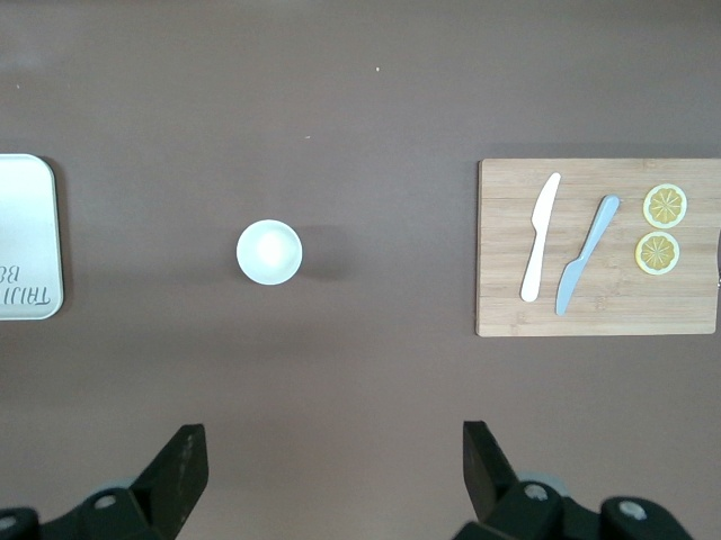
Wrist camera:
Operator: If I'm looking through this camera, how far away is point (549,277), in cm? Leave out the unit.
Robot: 57.9
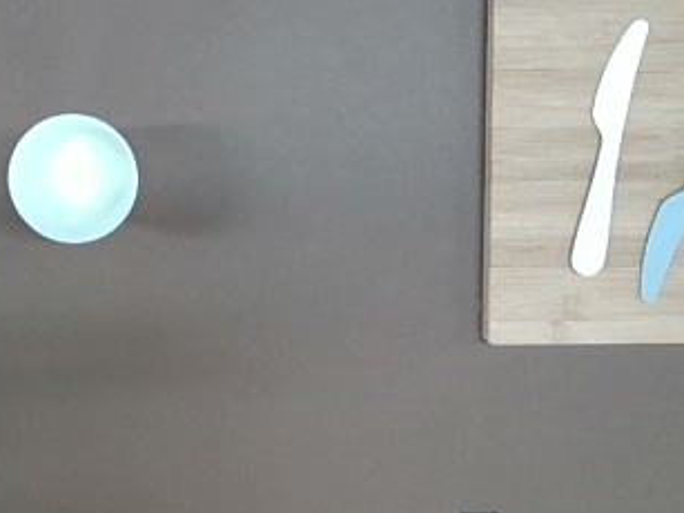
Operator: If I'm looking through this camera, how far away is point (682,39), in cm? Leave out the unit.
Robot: 58.6
